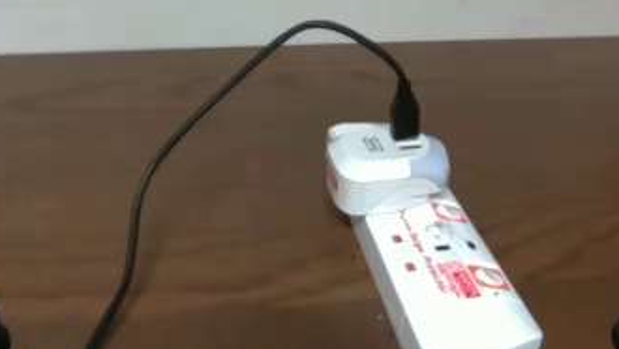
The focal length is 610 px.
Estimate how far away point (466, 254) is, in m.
0.323
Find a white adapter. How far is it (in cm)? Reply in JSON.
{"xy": [387, 175], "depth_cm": 34.1}
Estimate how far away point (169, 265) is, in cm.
34.6
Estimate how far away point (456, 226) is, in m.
0.340
